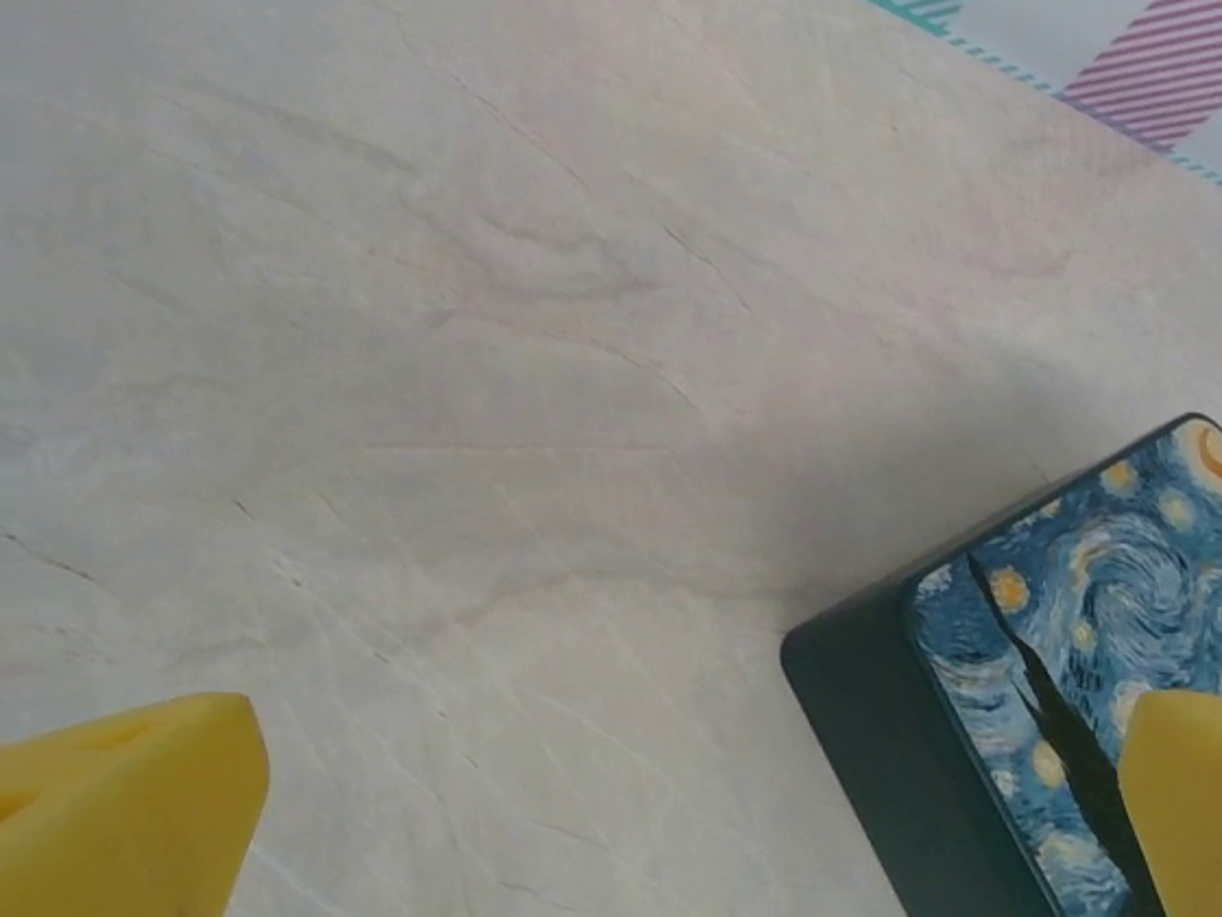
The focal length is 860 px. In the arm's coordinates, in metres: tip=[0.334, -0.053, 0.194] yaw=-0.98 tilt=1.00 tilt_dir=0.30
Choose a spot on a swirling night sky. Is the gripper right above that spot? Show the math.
Swirling night sky: at (1157, 577)
Where the gripper would land: (437, 819)
Error right in the picture ≈ 0.203 m
Error up in the picture ≈ 0.067 m
Picture right, in the arm's axes = (cos(yaw), sin(yaw)) = (cos(-0.98), sin(-0.98)) = (0.557, -0.830)
Picture up, in the arm's axes = (-sin(yaw), cos(yaw)) = (0.830, 0.557)
Move = error right · picture right + error up · picture up = 0.203 · (0.557, -0.830) + 0.067 · (0.830, 0.557) = (0.169, -0.131) m
New position = tip + move = (0.334, -0.053) + (0.169, -0.131) = (0.503, -0.184) m
Distance to move = √(0.169² + (-0.131)²) = 0.214 m
Lined up (within 0.02 m)? 0.214 ≥ 0.02, so no
